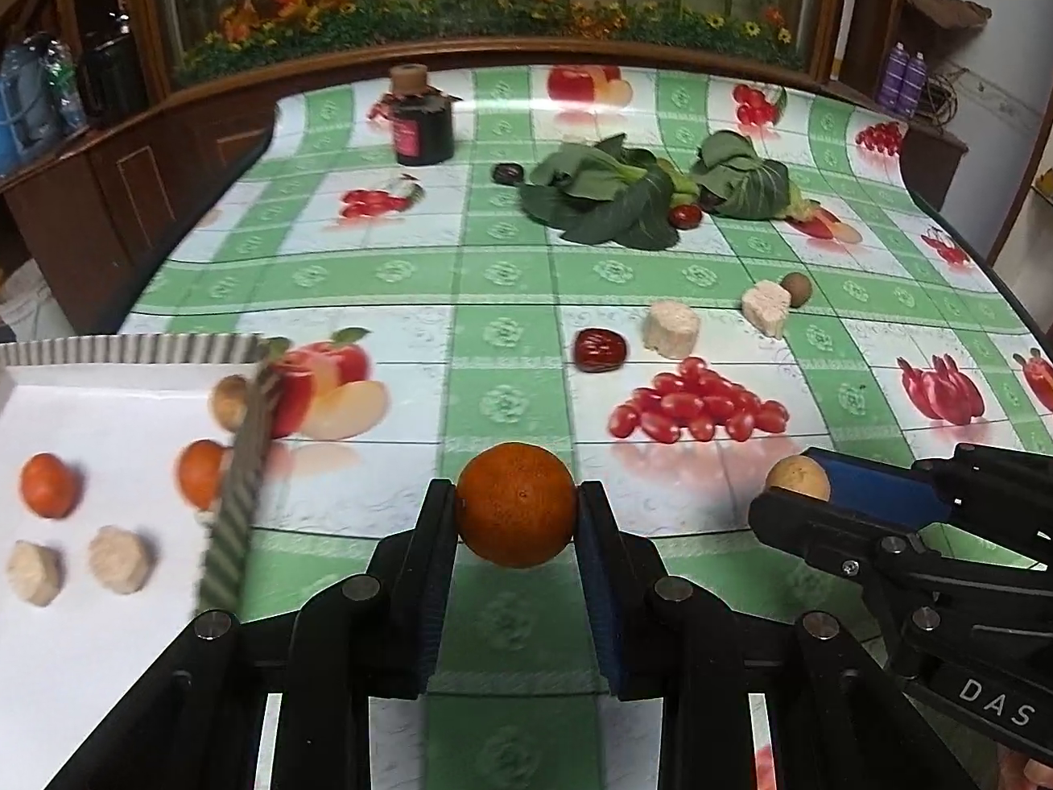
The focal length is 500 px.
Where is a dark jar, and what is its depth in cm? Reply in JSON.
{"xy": [425, 123], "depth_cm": 38.5}
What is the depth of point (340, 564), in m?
0.176
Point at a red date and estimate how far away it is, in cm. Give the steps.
Location: (598, 349)
Edges: (571, 350), (628, 350)
Apparent span = 628 - 571 = 57 px
True span: about 2.8 cm
Distance from the camera = focal length * true span / apparent span = 500 * 2.8 / 57 = 24.6 cm
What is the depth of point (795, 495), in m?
0.125
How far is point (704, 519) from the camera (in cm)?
19.0
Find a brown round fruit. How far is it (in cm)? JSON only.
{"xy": [798, 288], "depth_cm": 27.4}
